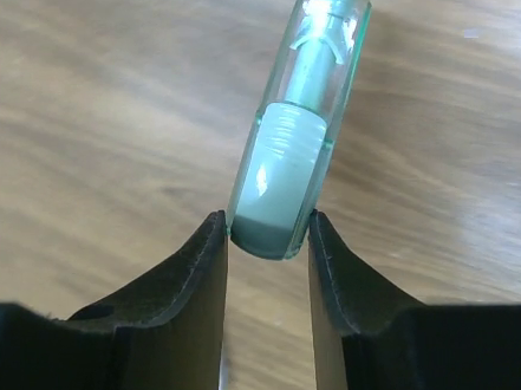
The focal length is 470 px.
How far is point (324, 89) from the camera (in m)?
0.127
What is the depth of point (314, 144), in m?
0.131
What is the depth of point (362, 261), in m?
0.101
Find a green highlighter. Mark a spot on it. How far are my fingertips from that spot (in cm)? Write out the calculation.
Where the fingertips would meet: at (269, 223), depth ~ 14.9 cm
Green highlighter: at (301, 109), depth ~ 12.8 cm
Ahead = object depth - fingertip depth = 12.8 - 14.9 = -2.1 cm
Right of the fingertips ~ 1.0 cm
Down from the fingertips ~ -3.4 cm
Total distance = sqrt(ahead**2 + right**2 + down**2) = sqrt((-2.1)**2 + 1.0**2 + (-3.4)**2) = 4.1 cm
